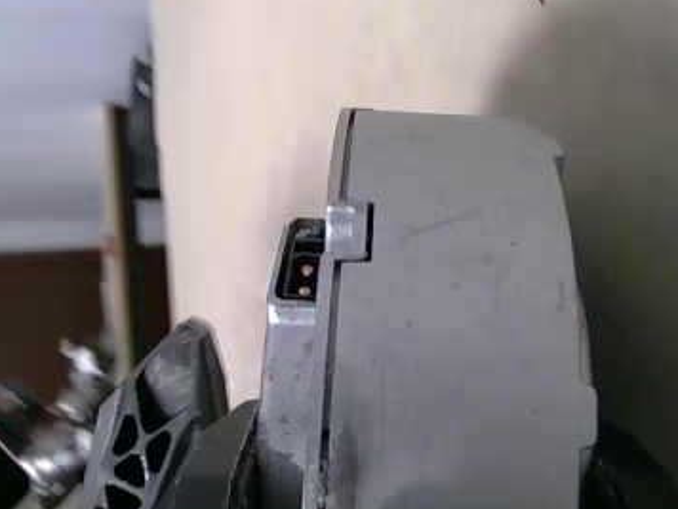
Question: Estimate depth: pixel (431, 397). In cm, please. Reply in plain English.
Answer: 7.0 centimetres.

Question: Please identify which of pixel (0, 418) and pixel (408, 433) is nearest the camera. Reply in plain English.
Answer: It's pixel (408, 433).

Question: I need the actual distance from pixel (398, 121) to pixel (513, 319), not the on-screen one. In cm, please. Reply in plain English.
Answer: Roughly 3.6 centimetres.

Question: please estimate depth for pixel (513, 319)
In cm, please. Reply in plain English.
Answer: Roughly 7.4 centimetres from the viewpoint.

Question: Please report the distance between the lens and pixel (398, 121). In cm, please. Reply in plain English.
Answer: Roughly 9.9 centimetres from the viewpoint.

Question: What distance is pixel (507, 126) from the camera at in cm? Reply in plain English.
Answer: About 9.6 centimetres.

